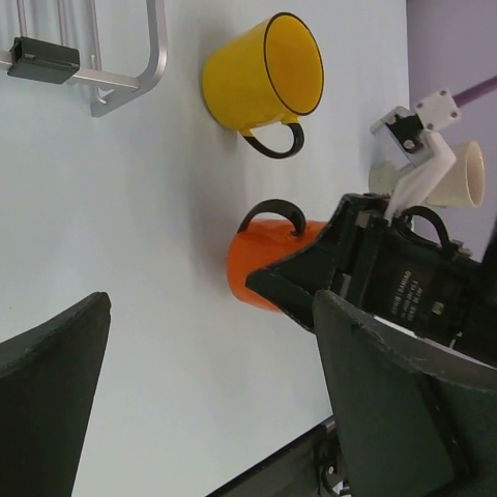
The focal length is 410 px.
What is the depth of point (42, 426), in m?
0.096
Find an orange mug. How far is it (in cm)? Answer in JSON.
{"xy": [261, 242], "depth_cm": 35.0}
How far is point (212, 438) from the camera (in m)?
0.401
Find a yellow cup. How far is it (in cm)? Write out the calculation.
Position in the image: (264, 78)
Endpoints: (239, 37), (303, 142)
Size in pixels = sqrt((303 - 239)^2 + (142 - 37)^2) = 123 px
Physical size ≈ 10.9 cm
Depth = focal length * physical size / size in pixels = 410 * 10.9 / 123 = 36.3 cm
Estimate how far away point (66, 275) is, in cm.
30.0
